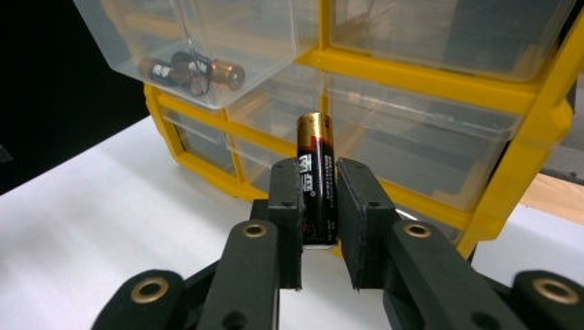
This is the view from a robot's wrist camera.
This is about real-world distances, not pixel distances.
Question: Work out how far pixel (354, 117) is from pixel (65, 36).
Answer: 1.320 m

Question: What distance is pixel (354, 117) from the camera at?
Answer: 0.218 m

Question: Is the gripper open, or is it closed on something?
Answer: Closed on a battery.

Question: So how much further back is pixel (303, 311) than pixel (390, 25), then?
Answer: 0.116 m

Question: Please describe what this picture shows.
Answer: The picture shows a black gripper holding a black and copper-coloured battery in front of a yellow-framed organiser with clear drawers, one of which is pulled out and contains more batteries.

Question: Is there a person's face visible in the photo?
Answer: No, there is no person's face visible in the photo.

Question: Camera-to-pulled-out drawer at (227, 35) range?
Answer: 0.139 m

